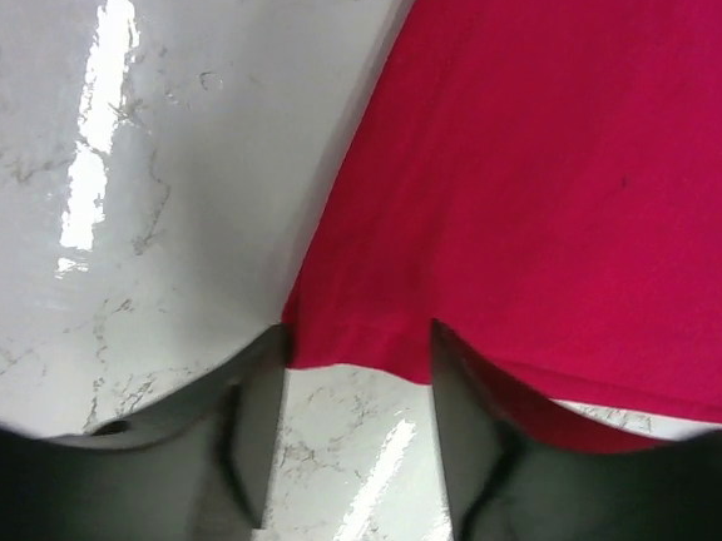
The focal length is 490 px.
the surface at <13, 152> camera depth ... 115 millimetres.
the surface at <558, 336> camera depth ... 186 millimetres.
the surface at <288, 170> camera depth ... 134 millimetres.
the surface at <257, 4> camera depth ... 115 millimetres.
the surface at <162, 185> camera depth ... 127 millimetres.
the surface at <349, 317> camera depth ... 156 millimetres.
